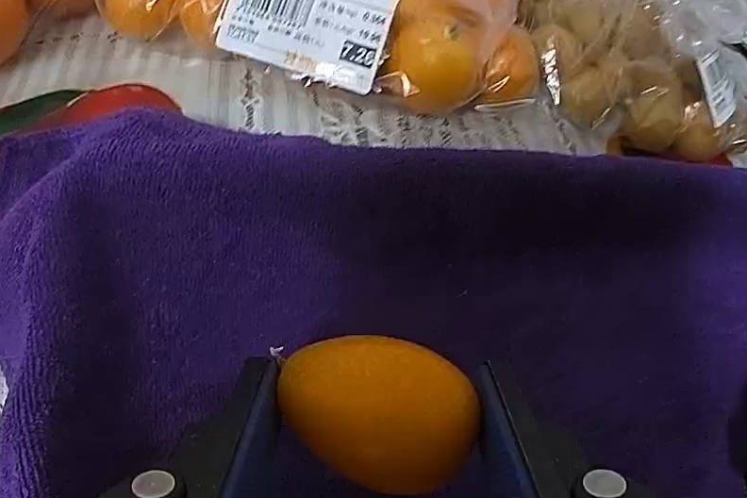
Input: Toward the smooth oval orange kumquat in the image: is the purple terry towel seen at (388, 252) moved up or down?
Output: down
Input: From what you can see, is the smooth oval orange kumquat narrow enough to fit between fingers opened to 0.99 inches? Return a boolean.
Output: False
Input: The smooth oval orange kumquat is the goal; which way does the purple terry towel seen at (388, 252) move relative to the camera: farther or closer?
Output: closer
